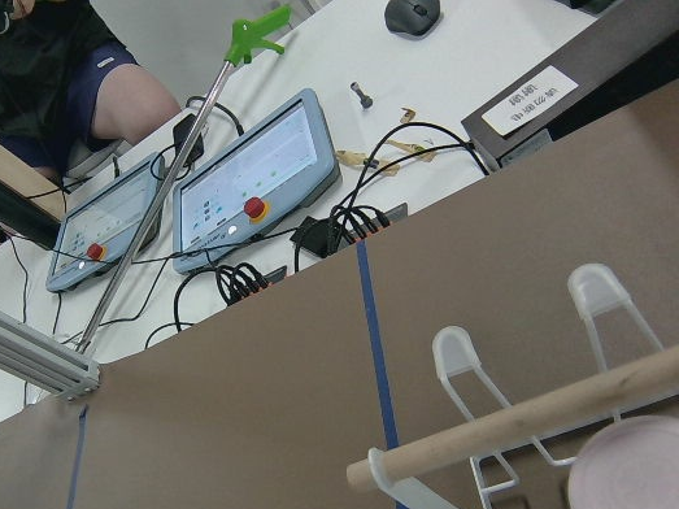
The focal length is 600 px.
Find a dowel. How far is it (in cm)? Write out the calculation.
Location: (651, 375)
Endpoints: (529, 399), (541, 434)
Size in the image = √((541 - 529)² + (434 - 399)²) = 37 px
True size ≈ 1.4 cm
Distance from the camera = focal length · true size / size in the image = 600 · 1.4 / 37 = 22.7 cm
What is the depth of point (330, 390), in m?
0.529
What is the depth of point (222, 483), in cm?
55.3
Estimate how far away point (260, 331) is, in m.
0.622
